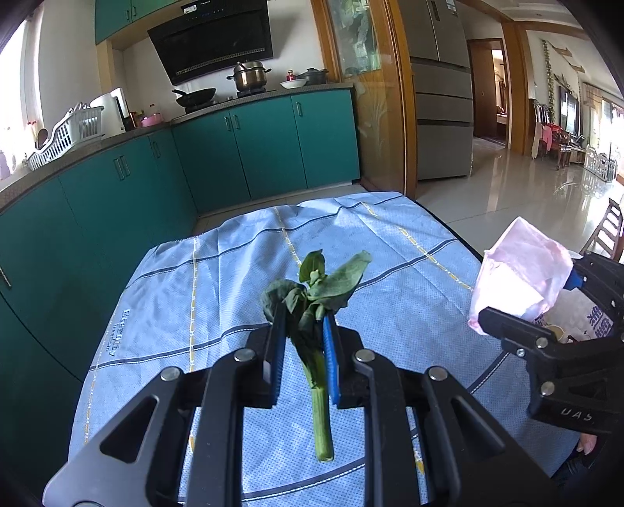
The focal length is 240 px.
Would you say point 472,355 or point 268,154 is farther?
point 268,154

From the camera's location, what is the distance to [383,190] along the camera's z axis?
4.753 feet

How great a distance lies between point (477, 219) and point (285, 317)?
1.556 meters

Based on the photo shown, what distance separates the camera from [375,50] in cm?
92.7

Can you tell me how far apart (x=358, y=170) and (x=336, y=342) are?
181.0 cm

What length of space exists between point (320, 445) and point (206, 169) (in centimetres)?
171.4

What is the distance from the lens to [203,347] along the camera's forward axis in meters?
0.224

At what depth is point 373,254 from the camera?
0.306 meters

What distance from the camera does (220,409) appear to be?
5.0cm

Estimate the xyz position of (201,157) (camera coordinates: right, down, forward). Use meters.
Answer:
(-0.694, -0.643, 1.460)

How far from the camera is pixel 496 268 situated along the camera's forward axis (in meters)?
0.110

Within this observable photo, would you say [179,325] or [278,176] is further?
[278,176]

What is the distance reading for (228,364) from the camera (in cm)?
7.0

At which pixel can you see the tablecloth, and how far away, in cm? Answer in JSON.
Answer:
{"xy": [390, 296], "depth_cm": 24.3}

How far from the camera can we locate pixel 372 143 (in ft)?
4.610

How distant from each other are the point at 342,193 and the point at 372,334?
1.553 m

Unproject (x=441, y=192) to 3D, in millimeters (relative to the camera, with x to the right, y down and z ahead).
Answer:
(1024, -429, 1525)

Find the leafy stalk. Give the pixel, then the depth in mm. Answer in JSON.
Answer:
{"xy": [312, 312], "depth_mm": 108}
